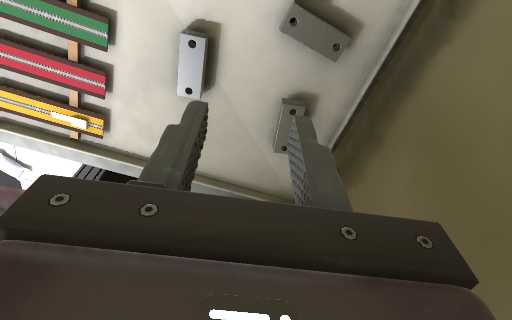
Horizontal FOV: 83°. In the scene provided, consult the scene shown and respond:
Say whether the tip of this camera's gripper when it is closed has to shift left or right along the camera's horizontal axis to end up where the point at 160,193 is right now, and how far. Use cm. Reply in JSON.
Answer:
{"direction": "left", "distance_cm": 2.1}

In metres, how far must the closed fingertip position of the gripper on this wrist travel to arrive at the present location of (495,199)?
0.171

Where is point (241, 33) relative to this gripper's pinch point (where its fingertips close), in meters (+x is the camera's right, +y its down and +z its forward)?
(-0.011, -0.110, 0.134)

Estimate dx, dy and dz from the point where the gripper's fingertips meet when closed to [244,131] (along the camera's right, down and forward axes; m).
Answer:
(-0.011, -0.016, 0.201)

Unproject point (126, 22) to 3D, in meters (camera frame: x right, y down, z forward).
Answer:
(-0.131, -0.139, 0.292)

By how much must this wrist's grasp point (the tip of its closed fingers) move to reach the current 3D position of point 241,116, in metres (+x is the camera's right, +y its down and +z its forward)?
(-0.014, -0.033, 0.189)

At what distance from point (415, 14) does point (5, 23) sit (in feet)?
1.363

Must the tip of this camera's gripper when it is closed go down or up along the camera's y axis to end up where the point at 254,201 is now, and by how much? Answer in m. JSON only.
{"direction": "down", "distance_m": 0.031}

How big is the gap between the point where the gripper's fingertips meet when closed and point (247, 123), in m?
0.196

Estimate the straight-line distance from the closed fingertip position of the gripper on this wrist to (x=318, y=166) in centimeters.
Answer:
5.7

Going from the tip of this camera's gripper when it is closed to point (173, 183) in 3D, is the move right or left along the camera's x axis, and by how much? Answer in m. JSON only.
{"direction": "left", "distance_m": 0.024}

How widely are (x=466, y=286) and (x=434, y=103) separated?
24.7 centimetres

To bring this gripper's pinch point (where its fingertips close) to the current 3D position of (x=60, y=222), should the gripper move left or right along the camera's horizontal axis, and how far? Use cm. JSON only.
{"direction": "left", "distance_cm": 3.9}

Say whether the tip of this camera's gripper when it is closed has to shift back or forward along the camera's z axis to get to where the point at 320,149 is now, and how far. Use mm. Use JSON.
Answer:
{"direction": "back", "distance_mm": 32}

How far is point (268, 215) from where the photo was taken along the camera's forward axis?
0.246 feet

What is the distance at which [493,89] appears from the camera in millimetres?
215

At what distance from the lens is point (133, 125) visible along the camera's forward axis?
360mm

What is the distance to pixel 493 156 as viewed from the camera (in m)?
0.201

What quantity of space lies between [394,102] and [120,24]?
1.010 feet

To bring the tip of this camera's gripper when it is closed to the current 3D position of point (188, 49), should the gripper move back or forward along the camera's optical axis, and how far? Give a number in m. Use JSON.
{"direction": "forward", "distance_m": 0.127}
